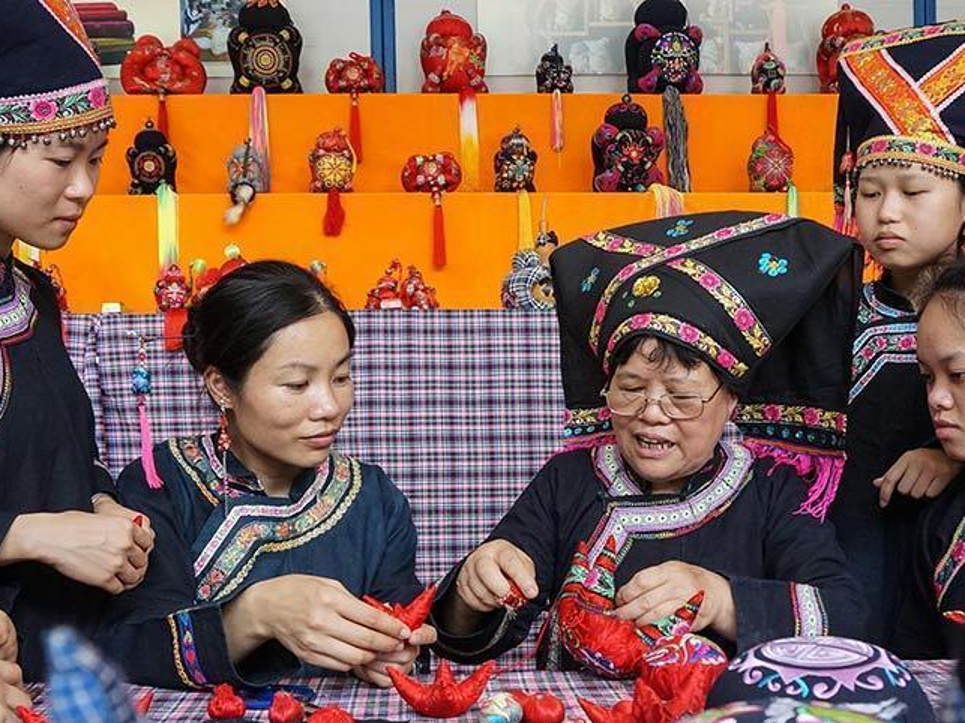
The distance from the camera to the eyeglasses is 6.0 feet.
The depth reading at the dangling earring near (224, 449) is 6.4 feet.
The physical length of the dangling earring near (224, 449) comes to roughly 0.3 feet.
